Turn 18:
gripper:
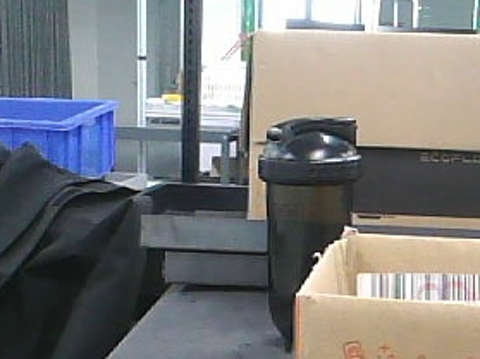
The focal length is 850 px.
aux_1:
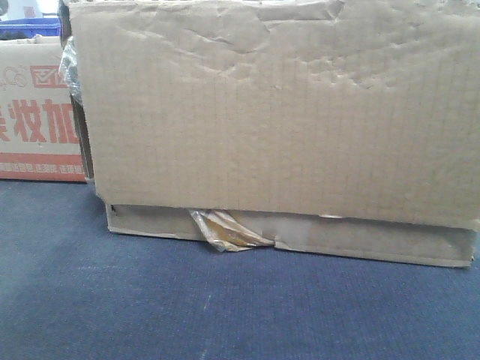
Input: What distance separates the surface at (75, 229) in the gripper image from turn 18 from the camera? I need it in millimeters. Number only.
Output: 1021
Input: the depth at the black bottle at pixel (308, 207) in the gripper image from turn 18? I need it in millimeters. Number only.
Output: 674
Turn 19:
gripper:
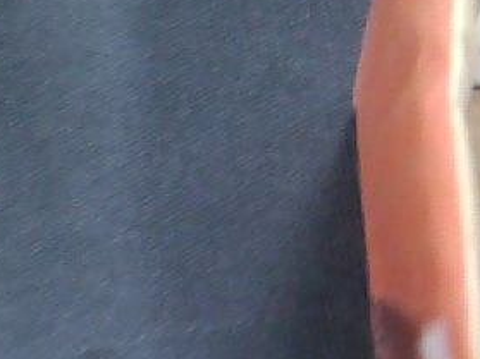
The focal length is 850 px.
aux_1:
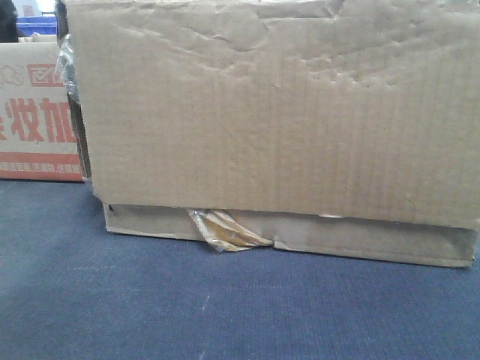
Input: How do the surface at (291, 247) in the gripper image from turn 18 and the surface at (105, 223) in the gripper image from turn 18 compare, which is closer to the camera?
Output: surface at (291, 247) in the gripper image from turn 18
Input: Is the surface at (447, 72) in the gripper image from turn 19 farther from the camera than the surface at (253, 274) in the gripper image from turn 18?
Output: no
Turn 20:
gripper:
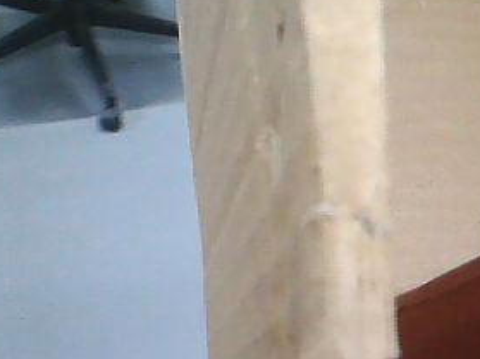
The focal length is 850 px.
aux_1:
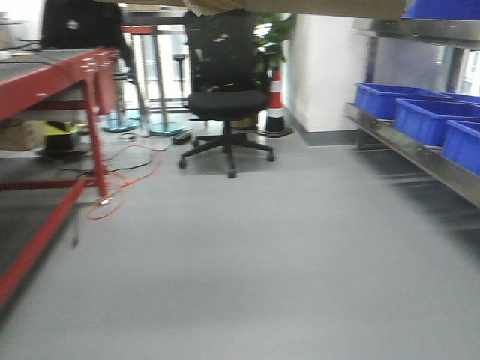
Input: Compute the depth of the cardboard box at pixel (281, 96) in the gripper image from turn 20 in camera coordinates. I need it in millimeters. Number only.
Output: 103
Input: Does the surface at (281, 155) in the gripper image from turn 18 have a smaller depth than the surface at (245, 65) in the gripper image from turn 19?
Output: no
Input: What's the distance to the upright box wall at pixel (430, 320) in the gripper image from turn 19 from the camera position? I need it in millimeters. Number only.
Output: 106
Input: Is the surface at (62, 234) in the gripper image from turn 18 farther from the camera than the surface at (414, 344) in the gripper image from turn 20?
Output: yes
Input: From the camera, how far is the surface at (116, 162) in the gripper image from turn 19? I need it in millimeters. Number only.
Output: 251
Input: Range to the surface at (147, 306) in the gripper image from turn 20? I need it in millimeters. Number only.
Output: 1299
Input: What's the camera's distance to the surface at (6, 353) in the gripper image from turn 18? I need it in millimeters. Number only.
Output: 1024
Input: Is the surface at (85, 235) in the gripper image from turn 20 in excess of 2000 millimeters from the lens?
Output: no
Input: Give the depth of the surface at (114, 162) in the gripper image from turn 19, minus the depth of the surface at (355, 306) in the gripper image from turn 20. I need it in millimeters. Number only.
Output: 165
